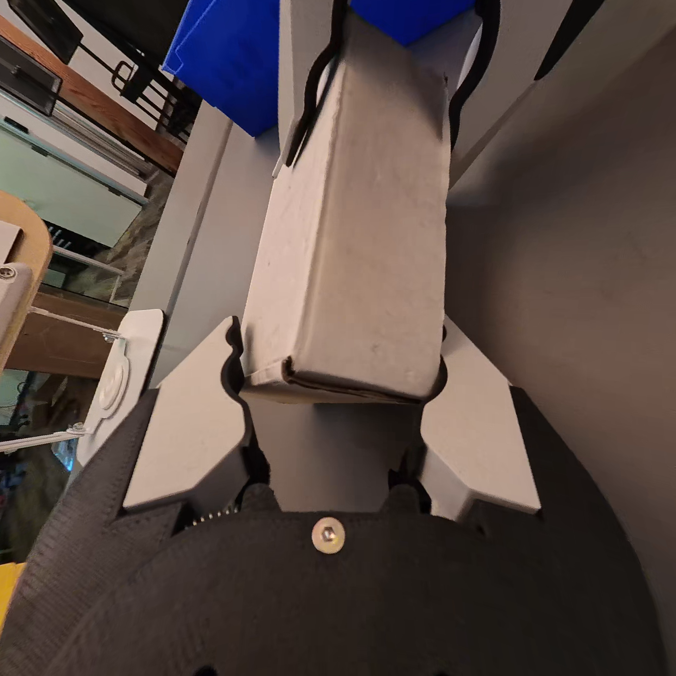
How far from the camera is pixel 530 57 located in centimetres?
9.9

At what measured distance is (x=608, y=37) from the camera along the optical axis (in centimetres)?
13.9

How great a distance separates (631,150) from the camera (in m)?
0.121

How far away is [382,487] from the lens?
14.5 cm

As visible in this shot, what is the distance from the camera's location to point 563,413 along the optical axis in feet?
0.364

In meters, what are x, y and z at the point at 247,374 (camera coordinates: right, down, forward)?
(-0.037, 0.015, 0.115)

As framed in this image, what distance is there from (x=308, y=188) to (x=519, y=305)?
10.6cm

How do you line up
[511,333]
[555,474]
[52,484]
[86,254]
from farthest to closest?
1. [86,254]
2. [52,484]
3. [511,333]
4. [555,474]

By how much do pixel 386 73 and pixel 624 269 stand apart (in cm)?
12.1

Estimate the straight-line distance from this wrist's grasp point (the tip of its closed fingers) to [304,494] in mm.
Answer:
112

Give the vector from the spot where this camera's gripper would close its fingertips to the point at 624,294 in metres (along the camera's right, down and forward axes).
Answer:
(0.112, -0.003, -0.043)

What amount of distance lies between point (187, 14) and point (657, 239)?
1.469 feet

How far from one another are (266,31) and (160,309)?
31.4 centimetres

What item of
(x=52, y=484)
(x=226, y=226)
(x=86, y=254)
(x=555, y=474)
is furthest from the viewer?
(x=86, y=254)

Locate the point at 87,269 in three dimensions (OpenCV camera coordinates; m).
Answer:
(-4.103, -1.123, 4.652)

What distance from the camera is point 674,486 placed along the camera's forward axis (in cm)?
9.0

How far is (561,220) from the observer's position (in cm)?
13.0

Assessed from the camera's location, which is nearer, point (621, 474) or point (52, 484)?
point (621, 474)

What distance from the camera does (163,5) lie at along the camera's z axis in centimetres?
64.6

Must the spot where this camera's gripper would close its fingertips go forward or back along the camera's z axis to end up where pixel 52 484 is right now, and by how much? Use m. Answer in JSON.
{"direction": "forward", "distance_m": 2.615}

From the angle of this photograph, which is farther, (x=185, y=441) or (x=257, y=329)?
(x=257, y=329)

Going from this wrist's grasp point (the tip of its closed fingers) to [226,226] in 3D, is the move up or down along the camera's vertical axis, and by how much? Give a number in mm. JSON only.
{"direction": "up", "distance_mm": 118}

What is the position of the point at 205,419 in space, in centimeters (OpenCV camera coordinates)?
(-3.6, 2.2, 7.7)

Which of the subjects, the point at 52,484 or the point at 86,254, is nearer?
the point at 52,484

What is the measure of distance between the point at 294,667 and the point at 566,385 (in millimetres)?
125

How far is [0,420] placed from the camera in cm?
395.0

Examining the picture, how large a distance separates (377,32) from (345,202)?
0.084m
